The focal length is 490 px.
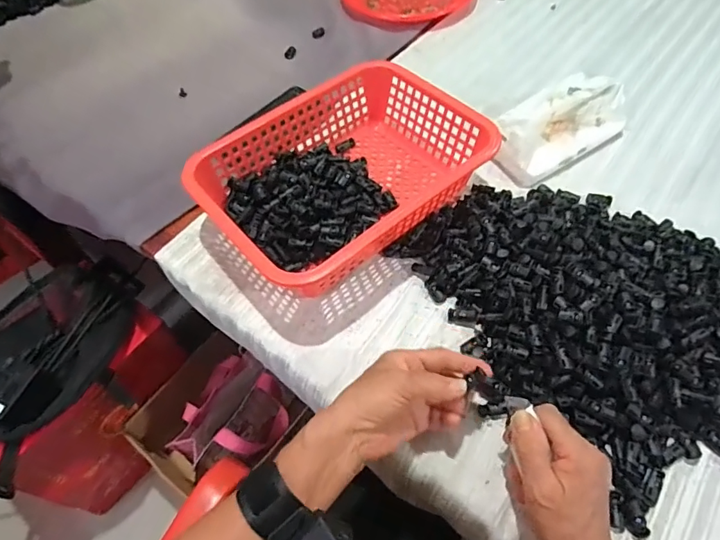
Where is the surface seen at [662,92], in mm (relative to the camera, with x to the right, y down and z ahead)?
(412, -241, 660)

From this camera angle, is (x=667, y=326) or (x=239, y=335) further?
(x=239, y=335)

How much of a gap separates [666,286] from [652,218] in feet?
0.385

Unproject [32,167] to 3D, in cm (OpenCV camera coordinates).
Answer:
(-43.3, -13.5, 64.2)

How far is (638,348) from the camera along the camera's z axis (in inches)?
16.48

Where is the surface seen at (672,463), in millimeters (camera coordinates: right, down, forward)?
(257, 159, 400)

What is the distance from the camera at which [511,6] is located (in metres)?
0.785

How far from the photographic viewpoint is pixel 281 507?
0.342 metres

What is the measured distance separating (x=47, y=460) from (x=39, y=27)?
26.42 inches

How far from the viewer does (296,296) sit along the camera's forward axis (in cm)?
50.7

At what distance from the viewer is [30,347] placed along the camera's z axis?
689 mm

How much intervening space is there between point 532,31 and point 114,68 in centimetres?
62.9

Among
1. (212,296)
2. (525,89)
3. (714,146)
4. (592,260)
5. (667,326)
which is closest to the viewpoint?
(667,326)

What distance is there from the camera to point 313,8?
0.792 m

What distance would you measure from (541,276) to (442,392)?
170 mm

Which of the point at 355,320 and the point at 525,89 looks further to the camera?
the point at 525,89

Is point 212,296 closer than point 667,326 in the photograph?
No

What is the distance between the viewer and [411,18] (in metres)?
0.787

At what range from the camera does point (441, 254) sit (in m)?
0.507

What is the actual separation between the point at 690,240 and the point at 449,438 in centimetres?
32.5

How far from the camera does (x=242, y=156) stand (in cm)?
54.2

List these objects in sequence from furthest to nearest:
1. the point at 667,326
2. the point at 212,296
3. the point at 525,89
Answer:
the point at 525,89 → the point at 212,296 → the point at 667,326

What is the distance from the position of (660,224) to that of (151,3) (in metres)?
0.834
